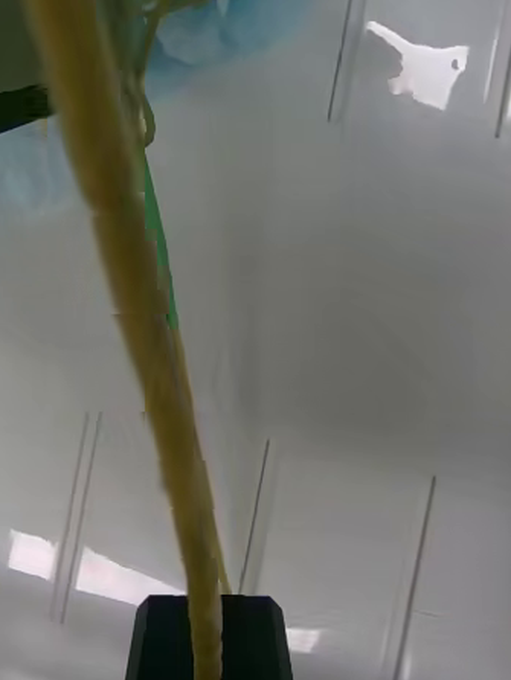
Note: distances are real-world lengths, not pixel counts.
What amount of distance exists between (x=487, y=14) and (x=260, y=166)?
83mm

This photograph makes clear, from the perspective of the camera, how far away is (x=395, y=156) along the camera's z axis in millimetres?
187

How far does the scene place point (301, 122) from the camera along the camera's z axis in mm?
190

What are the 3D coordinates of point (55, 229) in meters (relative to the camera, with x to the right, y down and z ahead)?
(-0.068, -0.038, 0.198)

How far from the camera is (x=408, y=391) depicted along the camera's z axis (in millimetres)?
187

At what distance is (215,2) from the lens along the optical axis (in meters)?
0.184

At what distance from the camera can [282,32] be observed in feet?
0.621

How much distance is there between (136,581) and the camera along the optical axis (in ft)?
0.642

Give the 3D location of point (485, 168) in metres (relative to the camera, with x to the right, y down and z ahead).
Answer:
(0.070, -0.053, 0.185)

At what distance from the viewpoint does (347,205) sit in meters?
0.188

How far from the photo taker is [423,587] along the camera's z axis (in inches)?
7.36

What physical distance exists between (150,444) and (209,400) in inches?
0.96

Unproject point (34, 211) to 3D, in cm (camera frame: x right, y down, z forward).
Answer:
(-7.6, -4.4, 19.9)

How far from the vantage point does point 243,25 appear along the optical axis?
0.619 ft

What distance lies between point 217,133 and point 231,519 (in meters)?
0.125

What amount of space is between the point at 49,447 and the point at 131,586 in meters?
0.053

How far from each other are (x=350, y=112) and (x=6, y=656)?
21.3 centimetres

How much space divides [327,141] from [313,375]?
75mm
